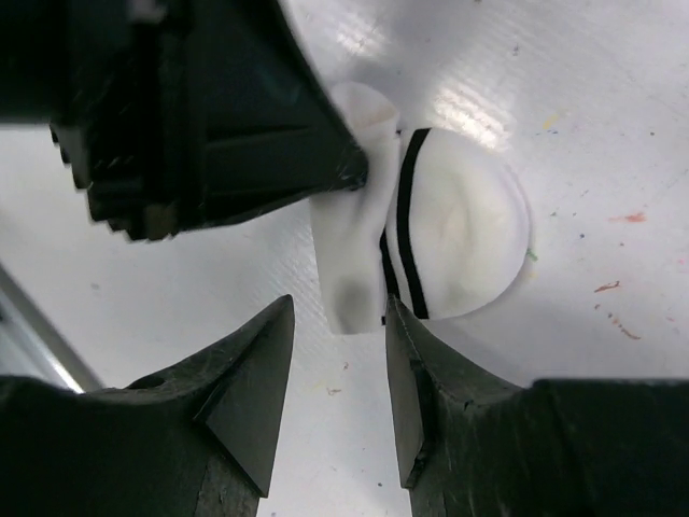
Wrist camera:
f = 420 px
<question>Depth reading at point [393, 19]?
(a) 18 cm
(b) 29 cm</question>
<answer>(a) 18 cm</answer>
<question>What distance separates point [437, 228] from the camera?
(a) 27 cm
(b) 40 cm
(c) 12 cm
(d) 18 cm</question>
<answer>(d) 18 cm</answer>
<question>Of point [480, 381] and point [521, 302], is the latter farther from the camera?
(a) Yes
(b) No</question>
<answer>(a) Yes</answer>
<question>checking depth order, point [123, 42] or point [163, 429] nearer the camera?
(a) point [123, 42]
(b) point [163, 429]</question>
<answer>(b) point [163, 429]</answer>
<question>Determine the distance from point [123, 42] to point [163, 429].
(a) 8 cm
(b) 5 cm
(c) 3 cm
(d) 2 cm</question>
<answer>(a) 8 cm</answer>
